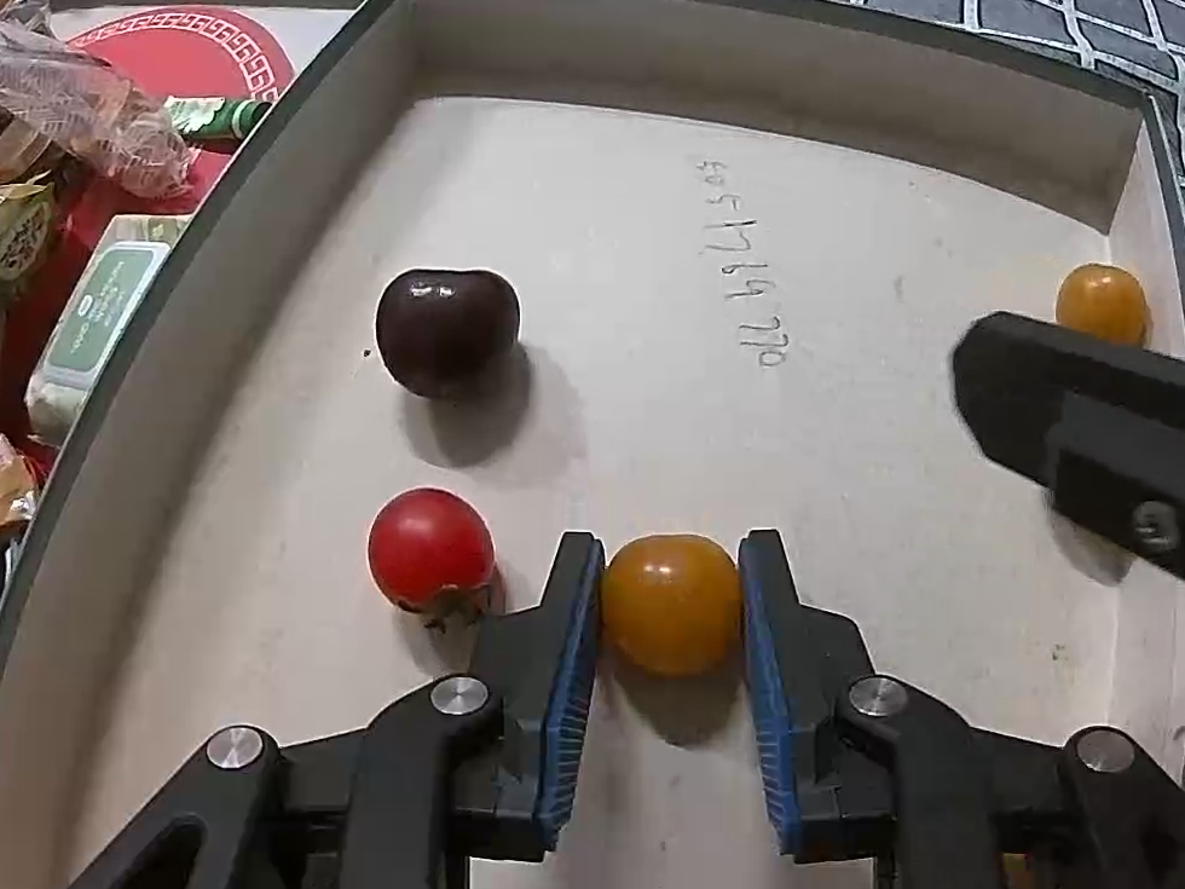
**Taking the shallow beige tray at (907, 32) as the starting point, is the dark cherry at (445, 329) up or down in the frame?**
Down

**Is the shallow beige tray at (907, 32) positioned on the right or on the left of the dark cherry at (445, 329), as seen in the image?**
Right

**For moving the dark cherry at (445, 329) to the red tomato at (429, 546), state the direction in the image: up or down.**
Down

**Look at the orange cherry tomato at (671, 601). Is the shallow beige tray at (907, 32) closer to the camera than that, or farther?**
Farther

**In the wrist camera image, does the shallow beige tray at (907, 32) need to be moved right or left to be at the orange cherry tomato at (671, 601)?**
Left

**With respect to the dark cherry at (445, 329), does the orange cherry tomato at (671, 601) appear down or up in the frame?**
Down

